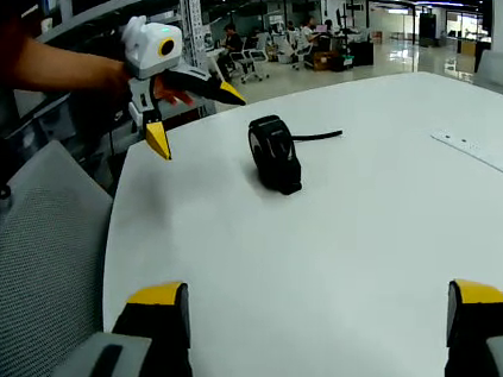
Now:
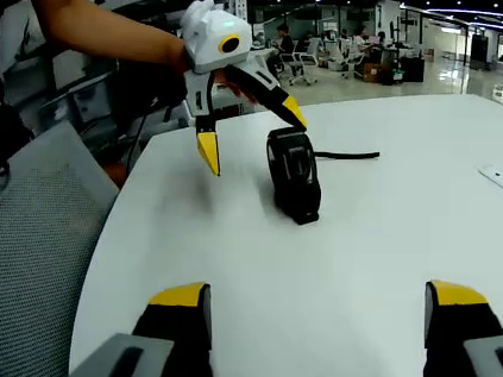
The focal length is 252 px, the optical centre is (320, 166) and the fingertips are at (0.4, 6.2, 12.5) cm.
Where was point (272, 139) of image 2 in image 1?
[254, 128]
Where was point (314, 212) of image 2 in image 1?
[298, 182]
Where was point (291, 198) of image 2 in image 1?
[275, 174]
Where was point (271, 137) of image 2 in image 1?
[253, 126]
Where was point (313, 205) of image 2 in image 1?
[295, 176]
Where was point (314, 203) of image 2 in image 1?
[296, 175]
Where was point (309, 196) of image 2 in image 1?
[290, 170]
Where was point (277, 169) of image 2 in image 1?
[261, 152]
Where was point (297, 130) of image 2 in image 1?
[274, 117]
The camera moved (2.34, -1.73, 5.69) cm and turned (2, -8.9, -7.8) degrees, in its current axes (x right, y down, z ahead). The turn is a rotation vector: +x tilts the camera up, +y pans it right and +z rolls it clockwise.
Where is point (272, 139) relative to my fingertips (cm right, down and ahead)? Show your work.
In image 1: (254, 128)
Lens distortion: too large to triangulate
Depth ≈ 27.3 cm
Right of the camera = (x - centre x) · depth / focal length = (272 - 320) · 27.3 / 252 = -5.2 cm
Down from the camera = (y - centre y) · depth / focal length = (139 - 166) · 27.3 / 252 = -2.9 cm
Offset = (right, down, depth) - fingertips = (-5.2, -2.9, 27.3) - (0.4, 6.2, 12.5) = (-5.6, -9.1, 14.8) cm
Would closing now pinch that exact spot? no
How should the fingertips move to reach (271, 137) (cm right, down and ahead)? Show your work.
In image 1: (253, 126)
Lens distortion: too large to triangulate
Depth ≈ 27.7 cm
Right of the camera ≈ -5.5 cm
Down from the camera ≈ -3.3 cm
Offset = (right, down, depth) - fingertips = (-5.5, -3.3, 27.7) - (0.4, 6.2, 12.5) = (-5.9, -9.5, 15.2) cm
Would closing now pinch that exact spot? no
